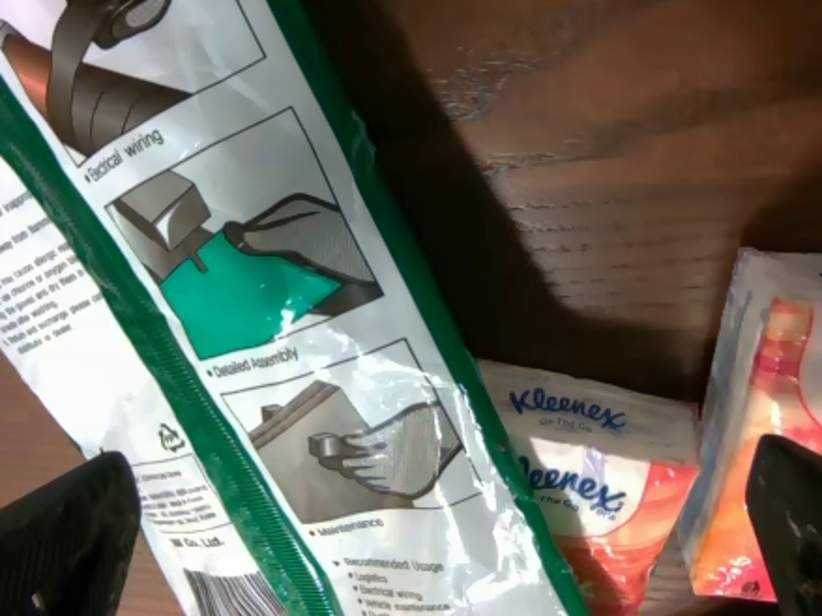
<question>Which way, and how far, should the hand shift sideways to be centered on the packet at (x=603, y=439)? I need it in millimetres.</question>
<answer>Right 37 mm</answer>
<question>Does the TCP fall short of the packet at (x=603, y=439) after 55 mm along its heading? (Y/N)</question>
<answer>N</answer>
